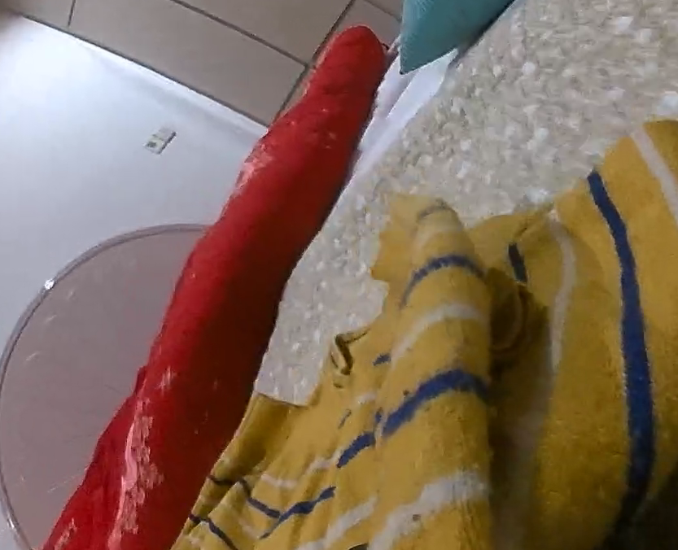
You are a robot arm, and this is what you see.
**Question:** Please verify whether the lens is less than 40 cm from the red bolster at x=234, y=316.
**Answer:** no

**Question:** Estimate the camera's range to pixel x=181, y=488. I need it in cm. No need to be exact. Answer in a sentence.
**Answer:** Pixel x=181, y=488 sits 65 cm from the camera.

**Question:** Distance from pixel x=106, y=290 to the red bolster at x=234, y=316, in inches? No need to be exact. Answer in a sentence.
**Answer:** distance from the red bolster at x=234, y=316 to pixel x=106, y=290 is roughly 47 in

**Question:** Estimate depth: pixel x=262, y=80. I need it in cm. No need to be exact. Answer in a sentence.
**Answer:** Measured from the camera, pixel x=262, y=80 is 242 cm away.

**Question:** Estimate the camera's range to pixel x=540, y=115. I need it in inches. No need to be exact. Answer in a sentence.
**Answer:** The estimated depth of pixel x=540, y=115 from the camera is 12 in.

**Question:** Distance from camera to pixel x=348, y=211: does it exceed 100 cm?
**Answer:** no

